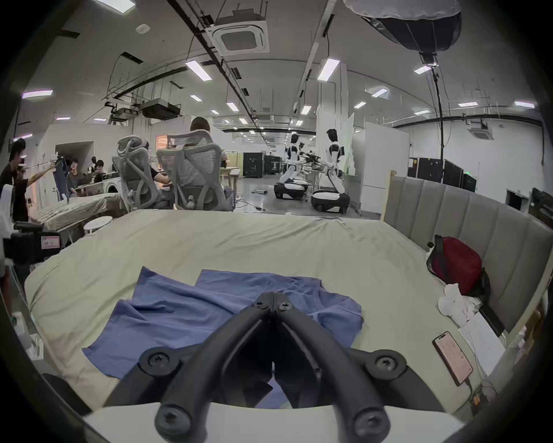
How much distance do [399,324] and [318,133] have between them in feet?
20.065

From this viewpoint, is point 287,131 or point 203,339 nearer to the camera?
point 203,339

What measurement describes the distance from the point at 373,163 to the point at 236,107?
6544 millimetres

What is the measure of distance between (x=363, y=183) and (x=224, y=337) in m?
3.239

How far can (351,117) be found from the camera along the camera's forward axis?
2898 mm

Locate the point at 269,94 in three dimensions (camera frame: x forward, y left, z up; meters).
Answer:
(6.585, 0.365, 6.311)

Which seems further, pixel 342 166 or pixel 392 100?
pixel 392 100

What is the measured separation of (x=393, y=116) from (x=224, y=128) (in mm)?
8792

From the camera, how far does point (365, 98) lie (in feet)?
17.501

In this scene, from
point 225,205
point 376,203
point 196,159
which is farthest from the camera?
point 376,203

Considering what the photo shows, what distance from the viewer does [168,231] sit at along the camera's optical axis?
721mm

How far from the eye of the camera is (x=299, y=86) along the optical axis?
17.599ft

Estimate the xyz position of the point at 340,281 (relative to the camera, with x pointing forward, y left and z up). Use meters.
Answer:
(0.464, -0.197, -0.184)

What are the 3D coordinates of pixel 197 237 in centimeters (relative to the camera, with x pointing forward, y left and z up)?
(68.9, 36.1, -7.3)

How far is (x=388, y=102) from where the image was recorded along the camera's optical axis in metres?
5.111

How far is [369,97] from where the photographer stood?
205.46 inches

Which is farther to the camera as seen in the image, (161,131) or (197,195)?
(161,131)

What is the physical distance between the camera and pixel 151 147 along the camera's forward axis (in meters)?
5.642

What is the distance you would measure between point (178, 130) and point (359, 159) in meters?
6.989

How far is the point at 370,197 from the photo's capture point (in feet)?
9.174

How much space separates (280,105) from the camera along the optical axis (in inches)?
274.43

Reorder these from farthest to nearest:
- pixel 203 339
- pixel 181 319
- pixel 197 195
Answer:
1. pixel 197 195
2. pixel 181 319
3. pixel 203 339

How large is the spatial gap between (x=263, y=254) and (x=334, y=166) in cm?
254.6
